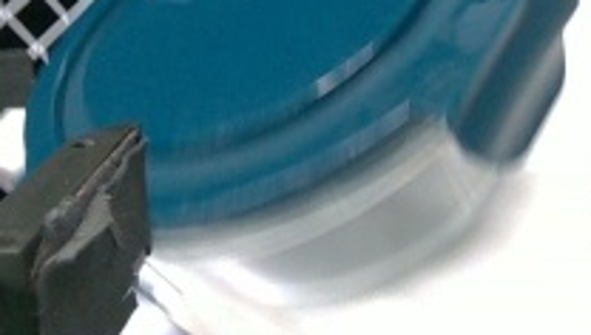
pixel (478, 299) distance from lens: 365 millimeters
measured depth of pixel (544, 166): 397 millimeters
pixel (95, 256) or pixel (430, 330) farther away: pixel (430, 330)
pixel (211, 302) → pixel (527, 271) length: 219 millimeters
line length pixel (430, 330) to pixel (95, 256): 317 millimeters
